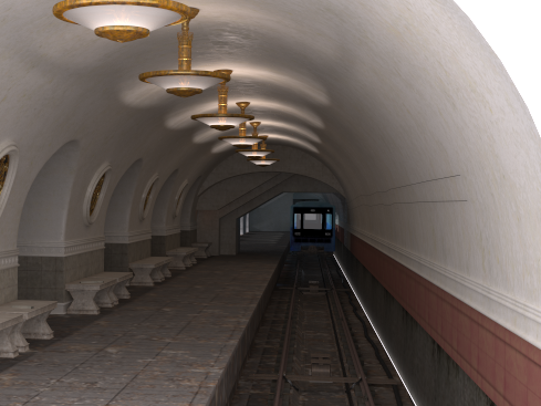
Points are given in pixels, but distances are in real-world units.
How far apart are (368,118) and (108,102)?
396 cm

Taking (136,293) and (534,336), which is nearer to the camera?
(534,336)

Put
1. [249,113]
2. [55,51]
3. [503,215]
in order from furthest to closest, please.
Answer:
[249,113]
[55,51]
[503,215]

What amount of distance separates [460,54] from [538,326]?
6.10 ft

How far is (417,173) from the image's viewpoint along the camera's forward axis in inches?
472

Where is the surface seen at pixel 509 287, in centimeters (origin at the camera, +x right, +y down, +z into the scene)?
(179, 63, 765)

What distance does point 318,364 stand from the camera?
1722cm

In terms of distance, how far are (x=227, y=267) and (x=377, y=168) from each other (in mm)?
13293

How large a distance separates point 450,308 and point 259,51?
177 inches

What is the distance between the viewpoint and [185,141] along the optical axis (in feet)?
78.4

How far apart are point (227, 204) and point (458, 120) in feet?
91.8

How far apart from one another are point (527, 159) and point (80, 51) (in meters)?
6.42

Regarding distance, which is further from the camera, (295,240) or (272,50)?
(295,240)

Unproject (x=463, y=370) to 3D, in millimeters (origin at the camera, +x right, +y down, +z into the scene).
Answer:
(1993, 1744, 10531)

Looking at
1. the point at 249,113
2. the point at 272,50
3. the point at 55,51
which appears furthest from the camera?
the point at 249,113

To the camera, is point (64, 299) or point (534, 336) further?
point (64, 299)

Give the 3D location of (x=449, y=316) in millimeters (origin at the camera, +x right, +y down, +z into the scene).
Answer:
(1910, 1225, 10827)

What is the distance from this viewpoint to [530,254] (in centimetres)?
684

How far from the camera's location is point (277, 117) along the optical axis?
919 inches

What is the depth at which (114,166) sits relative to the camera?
61.4 feet

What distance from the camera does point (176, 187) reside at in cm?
2868

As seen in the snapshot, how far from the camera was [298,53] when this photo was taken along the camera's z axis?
12.3 meters

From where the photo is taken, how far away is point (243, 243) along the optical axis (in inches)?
1886
